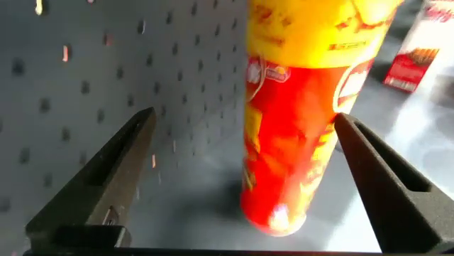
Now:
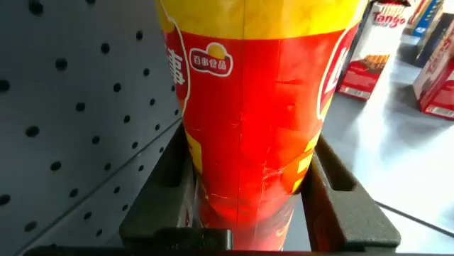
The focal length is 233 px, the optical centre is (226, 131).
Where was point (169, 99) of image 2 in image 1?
[230, 78]
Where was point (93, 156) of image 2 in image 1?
[181, 111]
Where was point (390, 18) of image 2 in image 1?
[441, 13]
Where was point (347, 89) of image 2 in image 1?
[392, 81]
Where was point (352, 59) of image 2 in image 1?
[399, 52]
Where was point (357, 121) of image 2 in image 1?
[396, 111]
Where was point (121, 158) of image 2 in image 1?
[196, 116]
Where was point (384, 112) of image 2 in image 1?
[426, 104]
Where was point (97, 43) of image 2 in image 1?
[193, 37]
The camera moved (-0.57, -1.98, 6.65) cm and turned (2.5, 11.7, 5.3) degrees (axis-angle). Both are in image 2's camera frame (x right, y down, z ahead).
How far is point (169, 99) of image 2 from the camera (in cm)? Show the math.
Same point in image 1: (230, 78)
Lens distortion: small
Corrected for the turn = (230, 78) rotated by (-2.5, -11.7, -5.3) degrees = (178, 90)
Shift in x = 178 - 169 = 9 px, too small to triangulate
Depth by eye: about 19.6 cm
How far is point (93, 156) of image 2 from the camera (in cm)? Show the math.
Same point in image 1: (181, 111)
Lens distortion: small
Corrected for the turn = (181, 111) rotated by (-2.5, -11.7, -5.3) degrees = (128, 127)
Shift in x = 128 - 93 = 35 px
Pixels from centre = 128 - 226 = -98 px
Depth = (focal length * move right - pixels from centre * move ahead) / shift = (233 * (-0.57) - (-98) * 6.65) / 35 = (-132.81 - (-651.7)) / 35 = 518.89 / 35 = 14.8 cm
